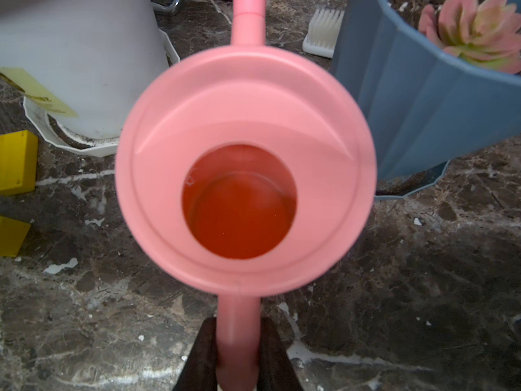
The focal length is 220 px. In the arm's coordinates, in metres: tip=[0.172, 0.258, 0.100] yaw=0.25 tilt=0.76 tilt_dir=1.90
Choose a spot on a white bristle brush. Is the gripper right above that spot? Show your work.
White bristle brush: pixel (323, 30)
Where the gripper would land: (236, 326)
Offset right in the image ≈ 0.088 m
Offset up in the image ≈ 0.261 m
Image right, in the arm's axes = (cos(yaw), sin(yaw)) = (cos(0.25), sin(0.25)) = (0.969, 0.247)
Image up, in the arm's axes = (-sin(yaw), cos(yaw)) = (-0.247, 0.969)
Move = offset right * image right + offset up * image up = 0.088 * (0.969, 0.247) + 0.261 * (-0.247, 0.969) = (0.021, 0.275) m
Goal = tip + move = (0.172, 0.258) + (0.021, 0.275) = (0.193, 0.533) m
Length of the move = sqrt(0.021^2 + 0.275^2) = 0.276 m
Lined up (within 0.02 m)? 0.276 >= 0.02, so no
